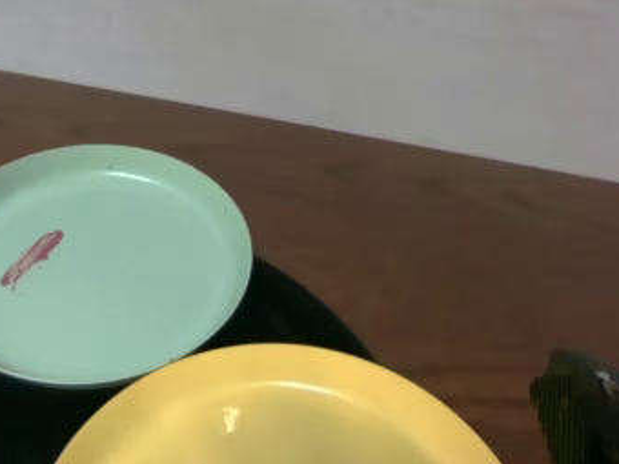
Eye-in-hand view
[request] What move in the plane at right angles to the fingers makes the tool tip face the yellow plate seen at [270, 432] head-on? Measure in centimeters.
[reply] Right 1.7 centimeters; down 14.1 centimeters.
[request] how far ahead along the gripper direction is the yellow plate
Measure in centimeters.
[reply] Approximately 12.8 centimeters.
